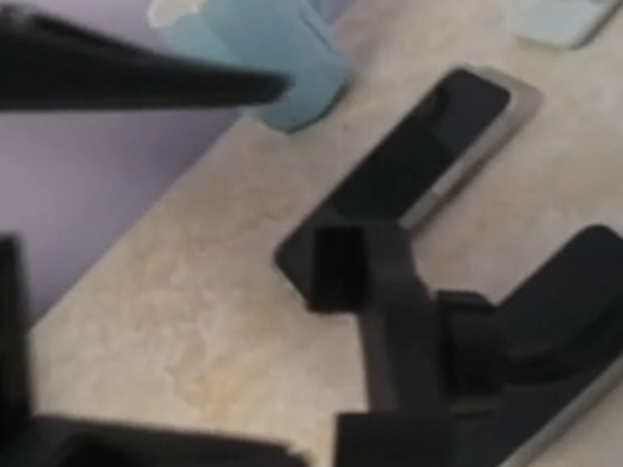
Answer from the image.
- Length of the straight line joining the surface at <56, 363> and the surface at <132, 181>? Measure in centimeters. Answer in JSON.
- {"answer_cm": 16.2}
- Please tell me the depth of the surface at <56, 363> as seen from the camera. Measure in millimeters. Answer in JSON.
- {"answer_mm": 715}
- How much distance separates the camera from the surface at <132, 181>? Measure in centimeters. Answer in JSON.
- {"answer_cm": 81.7}
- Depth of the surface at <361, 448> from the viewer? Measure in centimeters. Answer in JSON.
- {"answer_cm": 21.5}
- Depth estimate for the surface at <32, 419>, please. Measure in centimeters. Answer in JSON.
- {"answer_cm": 27.8}
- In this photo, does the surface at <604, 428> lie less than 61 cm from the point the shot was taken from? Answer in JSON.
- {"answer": true}
